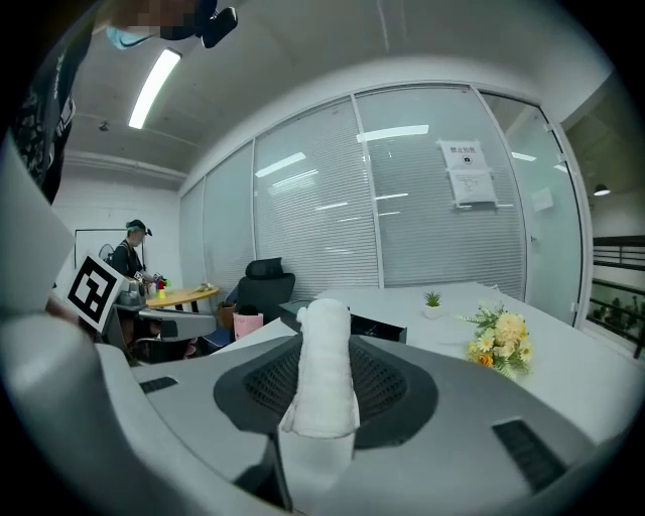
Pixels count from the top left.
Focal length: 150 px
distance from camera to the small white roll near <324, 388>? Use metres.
0.087 m
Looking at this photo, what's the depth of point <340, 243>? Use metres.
1.097 m
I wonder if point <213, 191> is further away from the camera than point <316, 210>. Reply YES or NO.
YES
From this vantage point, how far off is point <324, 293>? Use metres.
0.995 m
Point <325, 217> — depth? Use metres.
1.131 m
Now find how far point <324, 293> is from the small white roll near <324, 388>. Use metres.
0.918 m
